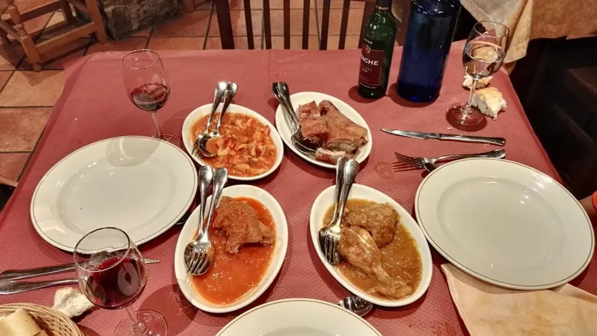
**How far away from the viewer does the spot at pixel (x=97, y=286) sit?
A: 8.4 cm
B: 69.2 cm
C: 34.2 cm
D: 16.9 cm**
B: 69.2 cm

**Could you estimate how far the knife near (x=446, y=136) is from the camera?
A: 101.1 cm
B: 58.5 cm**
A: 101.1 cm

**What's the z-distance of the plate of stewed meat near (x=236, y=250) from the camera?
A: 48.6 cm
B: 80.7 cm
C: 133.9 cm**
B: 80.7 cm

**Compared with the white ceramic bowl near (x=272, y=264), is the fork near (x=443, y=158) closer to the camera?
A: No
B: Yes**
A: No

**Which is nearer in depth, the spot at pixel (x=127, y=277) or the empty white plate near (x=505, y=223)?
A: the empty white plate near (x=505, y=223)
B: the spot at pixel (x=127, y=277)**
B: the spot at pixel (x=127, y=277)

**Need depth of the white dinner plate near (x=114, y=190) from the camera.
A: 89.9 cm
B: 53.7 cm**
A: 89.9 cm

**I want to know how far the empty white plate near (x=505, y=223) is from the white dinner plate near (x=114, y=190).
A: 36.9 cm
B: 58.8 cm**
B: 58.8 cm

**How far from the camera would you say the spot at pixel (x=447, y=233) is?
A: 84.7 cm
B: 177.0 cm**
A: 84.7 cm

